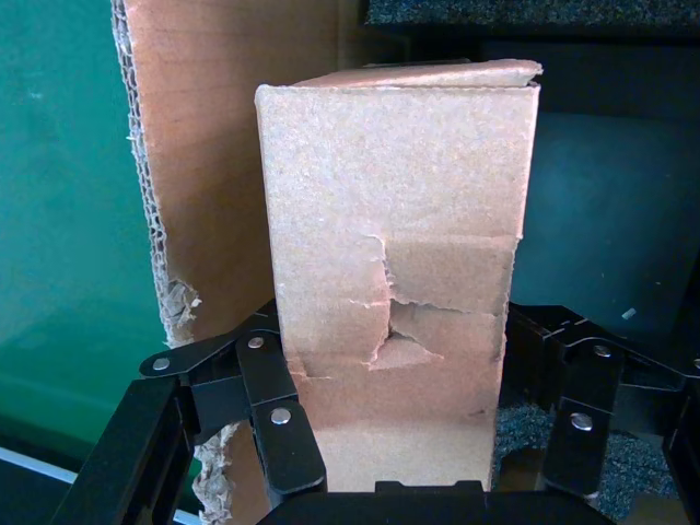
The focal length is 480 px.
* **depth of the spot at pixel (242,219):** 7 inches
* **the spot at pixel (323,158) distance from lens:** 4 inches
* **the spot at pixel (354,212) camera range:** 4 inches
* **distance from camera to the spot at pixel (294,131):** 4 inches
* **the spot at pixel (291,119) range from camera:** 4 inches
* **depth to the spot at pixel (498,179):** 4 inches
* **spatial distance the spot at pixel (291,119) to the spot at pixel (558,453):** 3 inches
